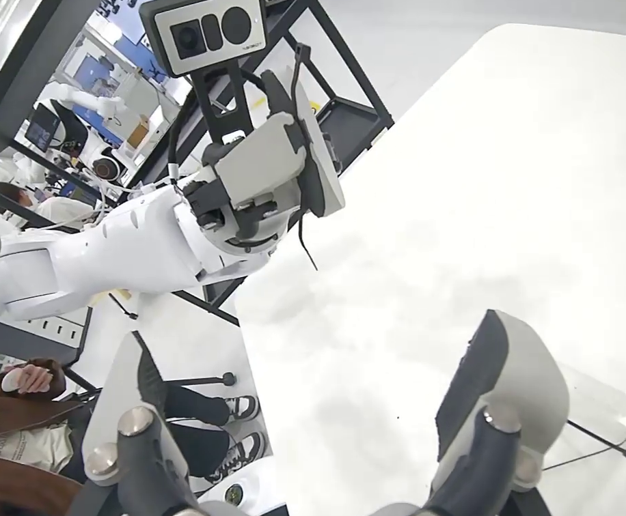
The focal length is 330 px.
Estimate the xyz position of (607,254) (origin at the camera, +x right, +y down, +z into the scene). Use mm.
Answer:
(239, -2, 248)

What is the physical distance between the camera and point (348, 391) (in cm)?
33.7

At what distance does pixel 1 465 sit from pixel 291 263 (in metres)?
1.021

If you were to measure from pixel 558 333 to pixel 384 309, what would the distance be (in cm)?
16.6

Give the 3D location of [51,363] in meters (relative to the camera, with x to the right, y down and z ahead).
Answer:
(-0.854, 0.347, 1.025)

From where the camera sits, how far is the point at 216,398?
105.2 centimetres

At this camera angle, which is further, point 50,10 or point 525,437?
point 50,10

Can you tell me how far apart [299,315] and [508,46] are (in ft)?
1.566

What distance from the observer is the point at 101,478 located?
67 millimetres

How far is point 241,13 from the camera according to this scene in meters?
0.199

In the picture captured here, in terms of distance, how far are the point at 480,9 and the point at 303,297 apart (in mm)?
1890

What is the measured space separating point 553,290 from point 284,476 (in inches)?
12.85

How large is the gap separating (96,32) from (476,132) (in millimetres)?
3975

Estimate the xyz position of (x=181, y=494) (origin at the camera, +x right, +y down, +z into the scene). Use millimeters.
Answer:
(-27, 49, 61)

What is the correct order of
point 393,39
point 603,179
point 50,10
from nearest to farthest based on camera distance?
point 603,179 → point 50,10 → point 393,39

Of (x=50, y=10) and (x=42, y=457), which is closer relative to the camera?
(x=50, y=10)

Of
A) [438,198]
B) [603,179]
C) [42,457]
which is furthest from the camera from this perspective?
[42,457]

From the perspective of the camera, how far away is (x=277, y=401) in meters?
0.394

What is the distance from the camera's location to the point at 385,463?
274 mm

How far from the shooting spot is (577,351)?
22.7cm

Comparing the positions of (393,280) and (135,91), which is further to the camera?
(135,91)

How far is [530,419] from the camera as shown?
0.227 feet

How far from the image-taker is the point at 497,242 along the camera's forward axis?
316 millimetres
